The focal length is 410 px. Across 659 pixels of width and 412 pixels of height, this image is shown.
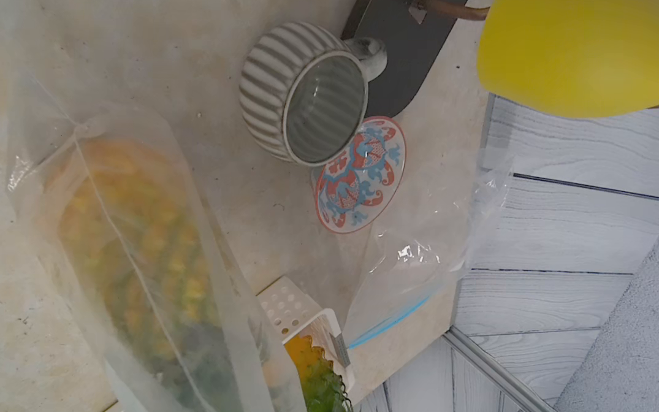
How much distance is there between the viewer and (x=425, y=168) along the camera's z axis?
59.6cm

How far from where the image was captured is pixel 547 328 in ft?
2.48

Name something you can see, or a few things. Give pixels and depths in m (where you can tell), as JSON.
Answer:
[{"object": "pineapple", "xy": [135, 239]}, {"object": "patterned coaster", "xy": [360, 171], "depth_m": 0.460}, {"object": "striped mug", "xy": [306, 94]}, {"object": "clear zip-top bag", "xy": [115, 152]}]

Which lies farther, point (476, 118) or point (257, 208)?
point (476, 118)

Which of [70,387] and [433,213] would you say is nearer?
[70,387]

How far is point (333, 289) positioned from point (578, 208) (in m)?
0.36

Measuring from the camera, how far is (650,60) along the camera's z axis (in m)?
0.24

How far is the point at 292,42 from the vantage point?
0.33 m

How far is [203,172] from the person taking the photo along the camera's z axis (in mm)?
382

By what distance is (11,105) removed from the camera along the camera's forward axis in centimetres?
27.3

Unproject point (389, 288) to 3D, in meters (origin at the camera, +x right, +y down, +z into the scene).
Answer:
(0.095, 0.127, 0.652)

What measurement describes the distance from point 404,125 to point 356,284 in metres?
0.22

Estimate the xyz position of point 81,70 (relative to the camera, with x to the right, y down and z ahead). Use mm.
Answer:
(-173, -86, 291)

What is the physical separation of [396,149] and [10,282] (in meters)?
0.38

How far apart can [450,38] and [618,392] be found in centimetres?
61.0

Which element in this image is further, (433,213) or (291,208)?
(433,213)

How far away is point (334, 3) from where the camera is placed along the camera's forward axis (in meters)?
0.40

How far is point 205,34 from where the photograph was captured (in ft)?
1.10
